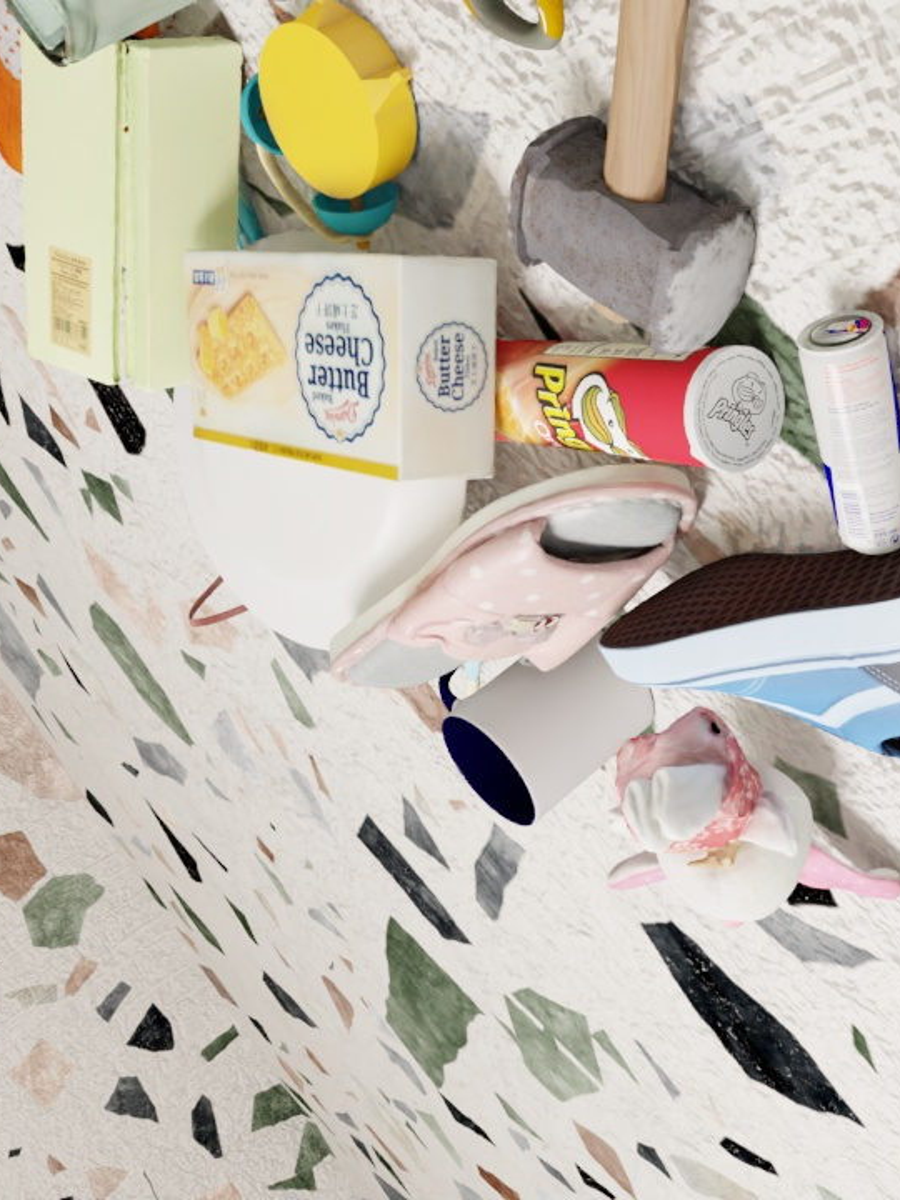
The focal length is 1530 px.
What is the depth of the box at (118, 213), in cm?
82.5
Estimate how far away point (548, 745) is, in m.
0.85
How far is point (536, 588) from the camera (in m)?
0.75
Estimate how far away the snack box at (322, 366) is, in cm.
77.0
